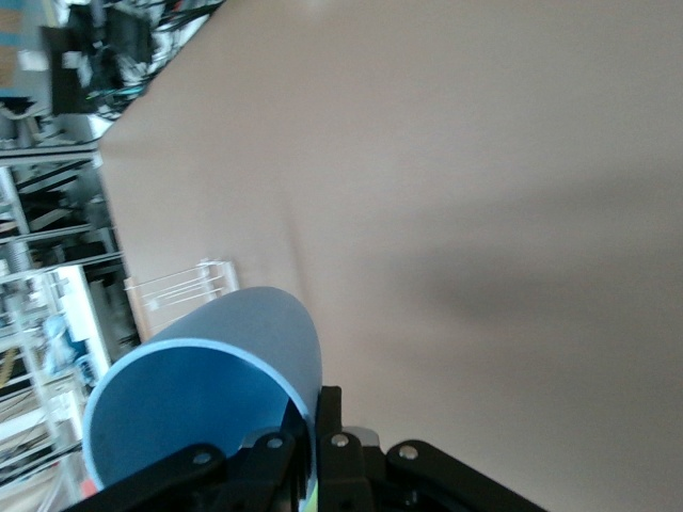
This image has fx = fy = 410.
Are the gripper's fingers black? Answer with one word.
Yes
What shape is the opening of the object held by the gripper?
Round
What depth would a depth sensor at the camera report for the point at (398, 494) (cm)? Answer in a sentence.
Measured from the camera, the point at (398, 494) is 10.6 cm away.
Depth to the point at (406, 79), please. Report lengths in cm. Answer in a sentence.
In camera coordinates, the point at (406, 79) has a depth of 43.1 cm.
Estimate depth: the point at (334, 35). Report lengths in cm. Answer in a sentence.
The point at (334, 35) lies at roughly 48.6 cm from the camera.
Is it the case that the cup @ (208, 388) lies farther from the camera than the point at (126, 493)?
yes
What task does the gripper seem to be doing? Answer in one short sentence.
It seems to be holding a blue cup by its rim to move it.
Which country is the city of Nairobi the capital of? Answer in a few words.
Kenya
